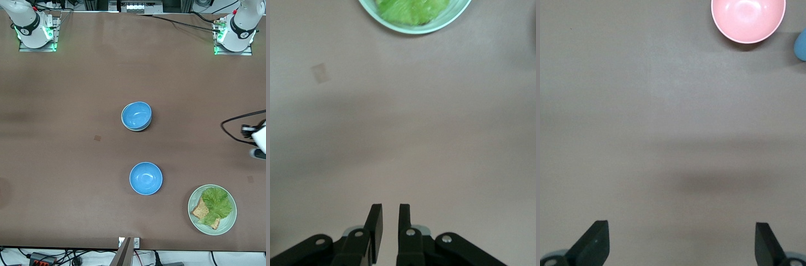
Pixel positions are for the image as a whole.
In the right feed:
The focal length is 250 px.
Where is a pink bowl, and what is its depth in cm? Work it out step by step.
Position in the image: (748, 10)
Edge pixels: (711, 12), (785, 12)
Size in the image = 785 - 711 = 74 px
True size ~ 13.4 cm
Distance = focal length * true size / size in the image = 250 * 13.4 / 74 = 45.3 cm
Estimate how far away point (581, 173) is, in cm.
56.6
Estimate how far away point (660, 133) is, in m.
0.545
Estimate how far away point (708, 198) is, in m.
0.565
